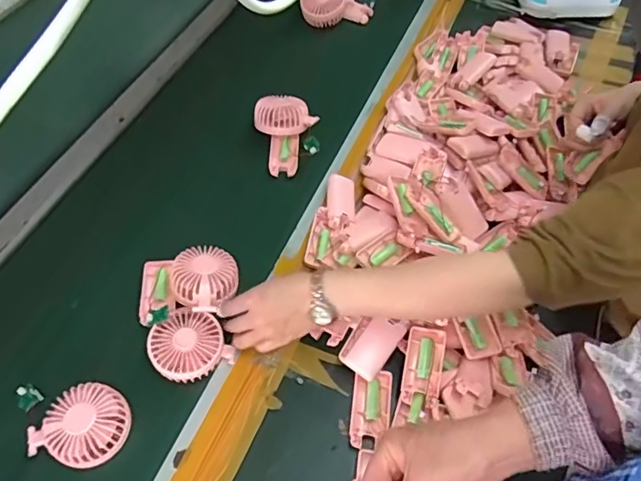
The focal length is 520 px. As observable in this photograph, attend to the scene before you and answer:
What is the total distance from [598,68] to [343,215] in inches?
26.08

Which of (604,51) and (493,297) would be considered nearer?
(493,297)

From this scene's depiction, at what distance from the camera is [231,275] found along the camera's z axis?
686 millimetres

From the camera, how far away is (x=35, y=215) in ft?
2.588

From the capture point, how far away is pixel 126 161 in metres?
0.877

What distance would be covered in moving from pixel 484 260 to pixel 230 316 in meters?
0.314

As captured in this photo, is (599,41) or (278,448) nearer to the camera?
(278,448)

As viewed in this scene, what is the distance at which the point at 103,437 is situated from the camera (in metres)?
0.583

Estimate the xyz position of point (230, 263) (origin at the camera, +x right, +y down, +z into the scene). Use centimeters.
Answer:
(-12.1, 3.1, 69.6)

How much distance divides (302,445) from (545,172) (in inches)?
21.64

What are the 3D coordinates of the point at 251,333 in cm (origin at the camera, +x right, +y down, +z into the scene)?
(-8.3, 11.3, 62.8)

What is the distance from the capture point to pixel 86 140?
85.5 cm

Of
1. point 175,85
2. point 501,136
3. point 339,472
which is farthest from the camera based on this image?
point 175,85

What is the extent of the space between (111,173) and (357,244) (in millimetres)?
431

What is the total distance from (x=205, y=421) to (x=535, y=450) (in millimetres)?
389

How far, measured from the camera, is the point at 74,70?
1249mm

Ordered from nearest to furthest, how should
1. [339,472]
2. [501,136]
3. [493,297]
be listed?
[493,297] → [339,472] → [501,136]

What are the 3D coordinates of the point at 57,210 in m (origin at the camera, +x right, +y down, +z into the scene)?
(-0.405, -0.047, 0.805)

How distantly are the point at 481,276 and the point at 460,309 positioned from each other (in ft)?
0.141

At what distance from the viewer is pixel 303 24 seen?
107.2 centimetres

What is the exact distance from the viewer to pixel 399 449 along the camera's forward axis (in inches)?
15.48

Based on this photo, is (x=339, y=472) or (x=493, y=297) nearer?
(x=493, y=297)

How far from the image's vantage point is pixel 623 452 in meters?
0.359
